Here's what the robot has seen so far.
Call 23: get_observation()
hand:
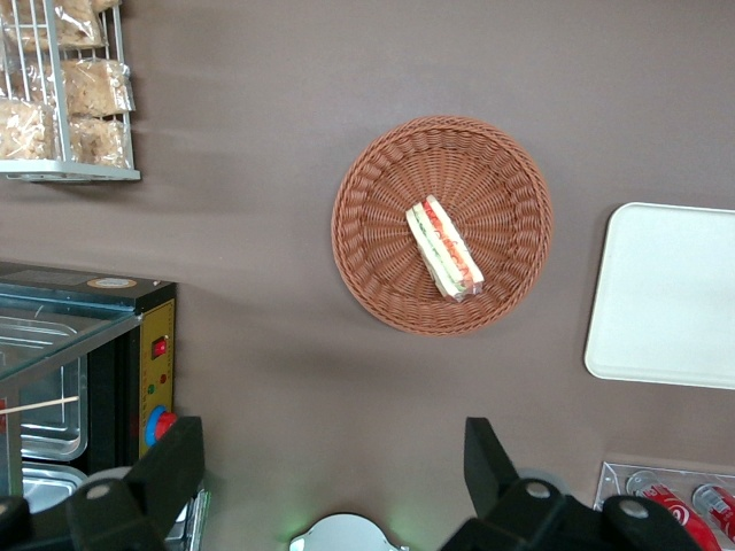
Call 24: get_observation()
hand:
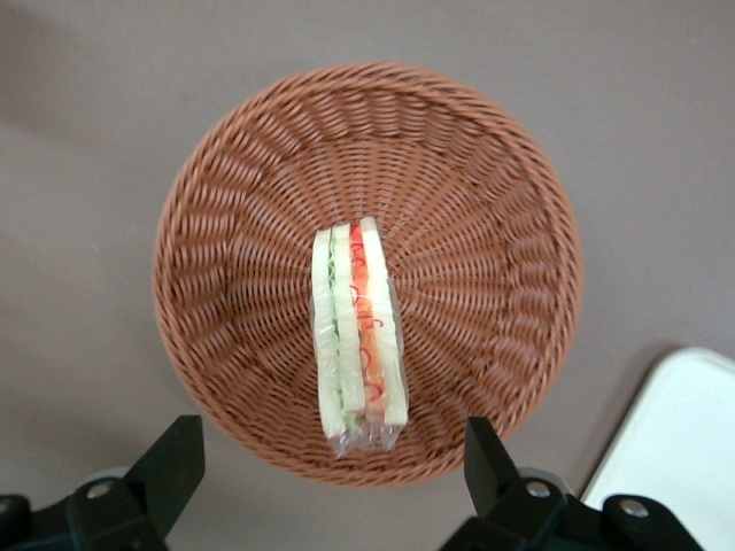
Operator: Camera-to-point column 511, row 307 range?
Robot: 34.4 cm
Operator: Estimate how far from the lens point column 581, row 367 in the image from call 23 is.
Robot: 68.2 cm
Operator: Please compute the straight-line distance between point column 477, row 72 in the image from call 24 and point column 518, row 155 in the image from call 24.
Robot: 9.2 cm
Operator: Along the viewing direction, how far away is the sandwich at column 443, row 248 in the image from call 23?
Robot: 56.3 cm
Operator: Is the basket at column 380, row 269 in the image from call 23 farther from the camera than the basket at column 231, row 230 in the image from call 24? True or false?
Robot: True
